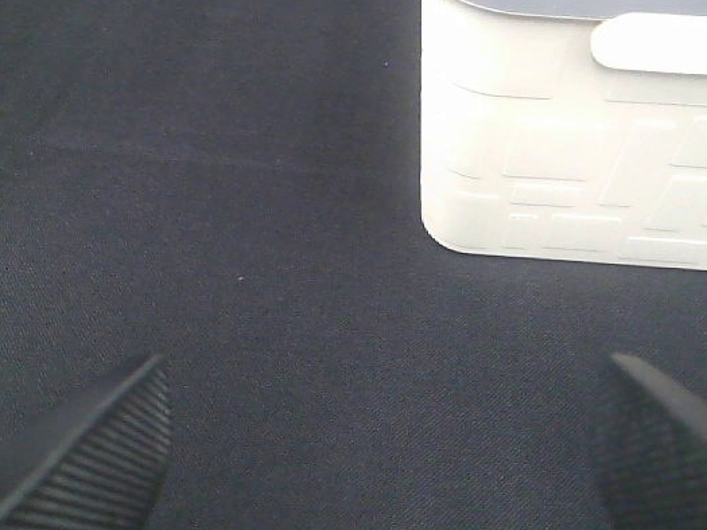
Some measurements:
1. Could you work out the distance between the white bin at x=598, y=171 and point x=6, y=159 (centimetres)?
around 39.9cm
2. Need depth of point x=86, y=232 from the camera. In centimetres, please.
around 44.9cm
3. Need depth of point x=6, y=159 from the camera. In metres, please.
around 0.487m
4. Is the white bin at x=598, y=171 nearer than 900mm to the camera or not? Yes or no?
yes
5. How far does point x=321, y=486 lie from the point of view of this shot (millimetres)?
around 353mm
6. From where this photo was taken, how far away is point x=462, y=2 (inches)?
around 10.7in
